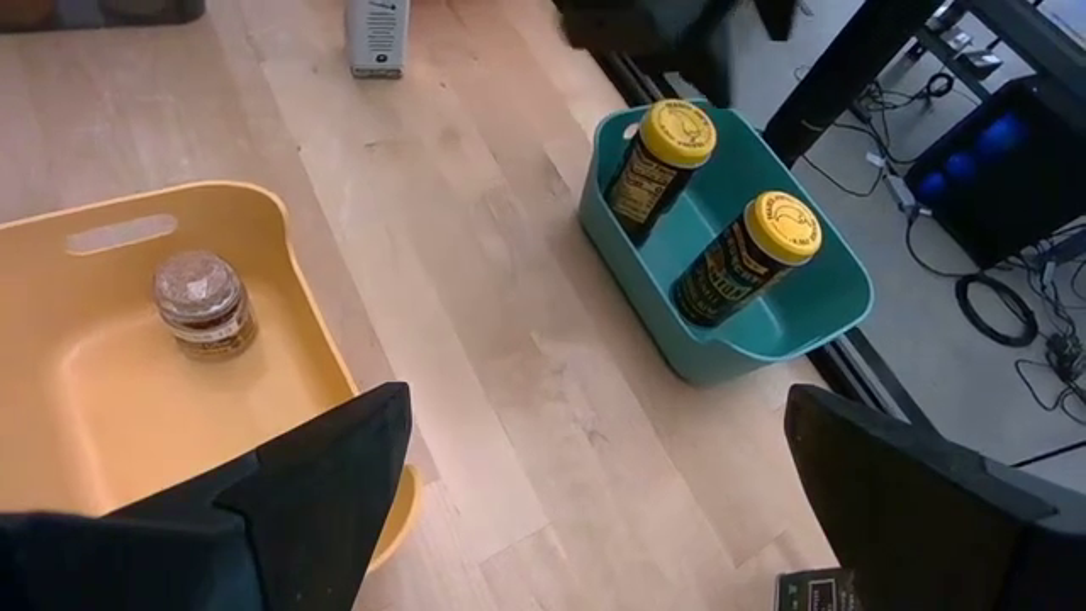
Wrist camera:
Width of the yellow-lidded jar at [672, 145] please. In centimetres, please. Approx. 4.5 centimetres.
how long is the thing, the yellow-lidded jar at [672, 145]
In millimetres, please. Approx. 90 millimetres.
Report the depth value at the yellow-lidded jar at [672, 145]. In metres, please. Approx. 0.344 metres.
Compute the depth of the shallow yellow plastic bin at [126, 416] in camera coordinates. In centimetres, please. Approx. 28.1 centimetres.
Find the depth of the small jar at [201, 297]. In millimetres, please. Approx. 262 millimetres.
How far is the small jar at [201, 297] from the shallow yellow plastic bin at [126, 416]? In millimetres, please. Approx. 81 millimetres.
